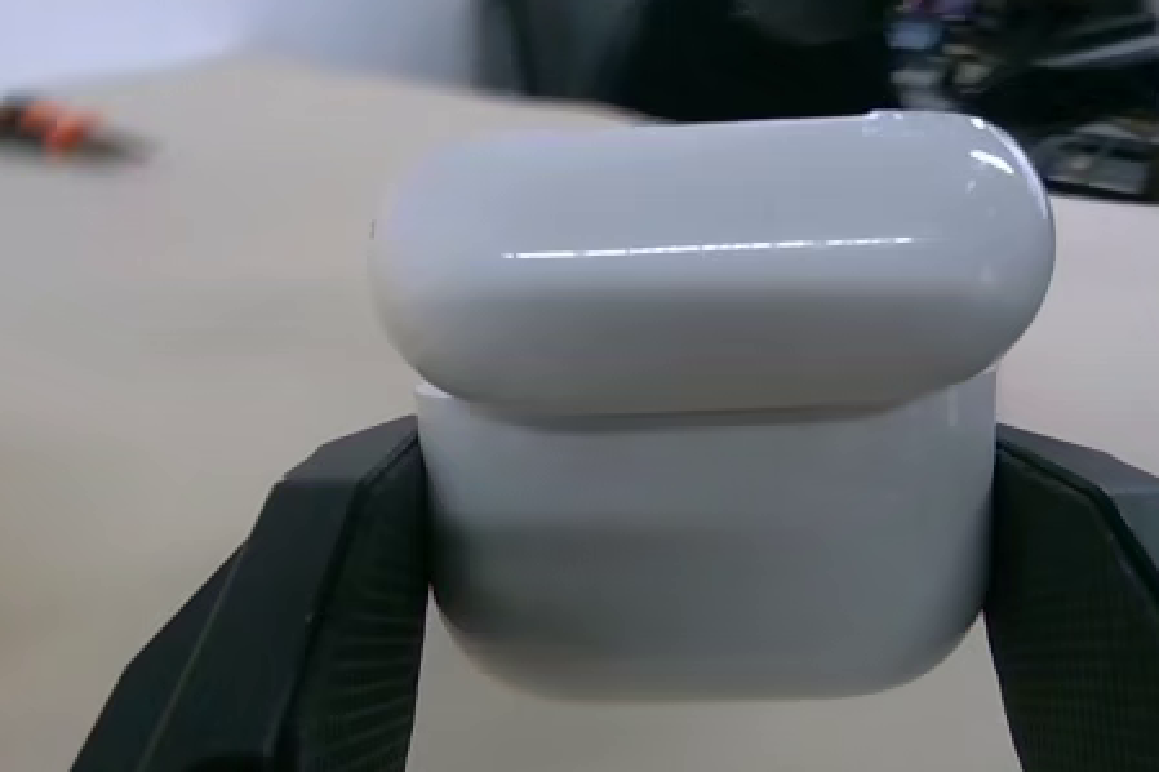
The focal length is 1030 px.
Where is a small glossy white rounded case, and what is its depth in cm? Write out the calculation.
Pixel: (711, 401)
Opposite edges: (418, 425), (993, 399)
Size in pixels = √((993 − 418)² + (425 − 399)²) = 576 px
True size ≈ 4.8 cm
Distance from the camera = focal length × true size / size in pixels = 1030 × 4.8 / 576 = 8.6 cm
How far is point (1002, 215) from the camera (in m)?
0.075
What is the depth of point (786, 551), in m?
0.085
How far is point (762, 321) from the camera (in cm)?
7.5
